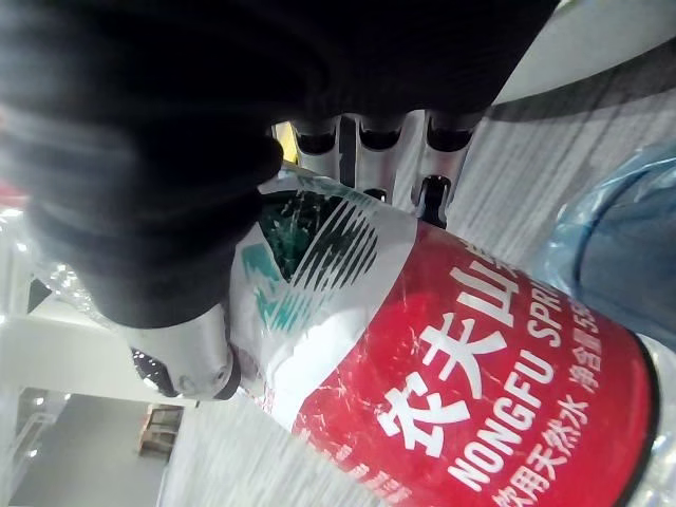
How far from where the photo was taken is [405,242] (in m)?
0.085

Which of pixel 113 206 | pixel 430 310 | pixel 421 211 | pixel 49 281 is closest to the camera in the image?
pixel 113 206

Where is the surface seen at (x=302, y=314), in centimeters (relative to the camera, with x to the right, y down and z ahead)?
(-0.7, 1.3, 7.9)

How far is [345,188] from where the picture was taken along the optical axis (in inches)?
3.74

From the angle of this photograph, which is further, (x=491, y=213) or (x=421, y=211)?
(x=491, y=213)

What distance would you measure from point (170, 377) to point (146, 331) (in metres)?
0.016

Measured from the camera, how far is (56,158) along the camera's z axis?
0.043 meters

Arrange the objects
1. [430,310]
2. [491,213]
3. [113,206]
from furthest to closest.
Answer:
[491,213]
[430,310]
[113,206]

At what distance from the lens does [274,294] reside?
81 mm

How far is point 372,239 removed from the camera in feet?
0.275

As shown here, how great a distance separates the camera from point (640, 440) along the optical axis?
6.6 cm

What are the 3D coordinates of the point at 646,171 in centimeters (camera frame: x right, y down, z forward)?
(25.9, -7.6, 26.2)

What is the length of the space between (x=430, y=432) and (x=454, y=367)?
15 mm

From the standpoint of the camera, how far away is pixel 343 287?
7.9 cm

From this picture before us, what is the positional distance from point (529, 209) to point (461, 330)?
2.259 feet

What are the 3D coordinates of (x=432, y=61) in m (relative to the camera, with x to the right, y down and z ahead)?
(0.019, -0.039, 0.062)

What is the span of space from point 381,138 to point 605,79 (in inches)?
27.45

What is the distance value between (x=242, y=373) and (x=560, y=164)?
729 millimetres

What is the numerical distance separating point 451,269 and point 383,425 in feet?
0.136

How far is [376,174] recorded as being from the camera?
0.482 ft

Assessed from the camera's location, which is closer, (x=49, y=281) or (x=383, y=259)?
(x=383, y=259)

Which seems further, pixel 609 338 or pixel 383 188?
pixel 383 188

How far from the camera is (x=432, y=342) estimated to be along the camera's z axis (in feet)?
0.241
